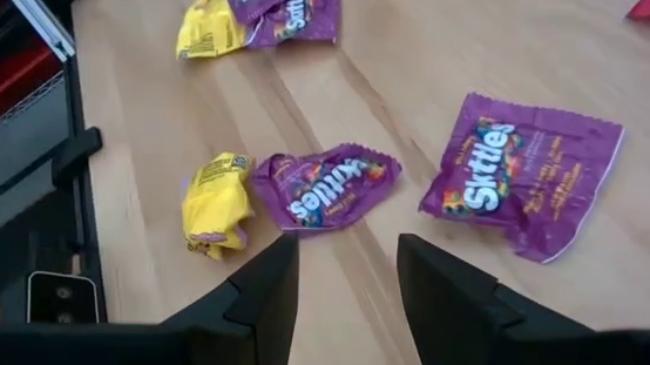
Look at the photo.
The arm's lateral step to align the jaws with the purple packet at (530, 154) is 9.4 cm to the right.
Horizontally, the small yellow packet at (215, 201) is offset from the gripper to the left.
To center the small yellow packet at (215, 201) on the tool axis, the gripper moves 6.8 cm to the left and 3.3 cm down.
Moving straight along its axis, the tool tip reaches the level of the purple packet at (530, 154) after 7.9 cm.
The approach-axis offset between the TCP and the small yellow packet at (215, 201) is 10.6 cm.
